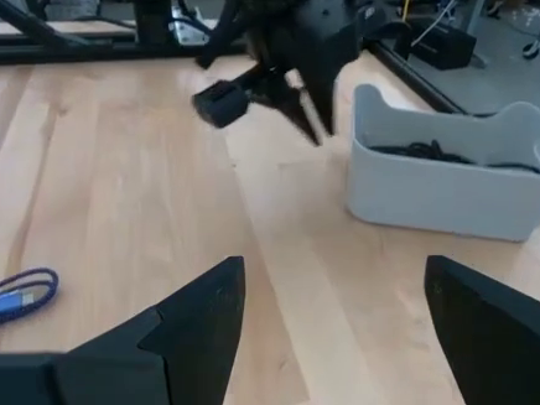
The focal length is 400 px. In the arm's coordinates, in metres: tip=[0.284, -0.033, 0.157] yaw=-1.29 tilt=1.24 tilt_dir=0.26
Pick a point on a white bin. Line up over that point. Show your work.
White bin: at (461, 175)
Where the gripper would land: below the image
Error right in the image ≈ 0.123 m
Error up in the image ≈ 0.179 m
Image right, in the arm's axes = (cos(yaw), sin(yaw)) = (cos(-1.29), sin(-1.29)) = (0.277, -0.961)
Image up, in the arm's axes = (-sin(yaw), cos(yaw)) = (0.961, 0.277)
Move = error right × image right + error up × image up = 0.123 × (0.277, -0.961) + 0.179 × (0.961, 0.277) = (0.206, -0.069) m
New position = tip + move = (0.284, -0.033) + (0.206, -0.069) = (0.490, -0.102) m
Length of the move = √(0.206² + (-0.069)²) = 0.217 m
Already lined up (within 0.02 m)? 0.217 ≥ 0.02, so no
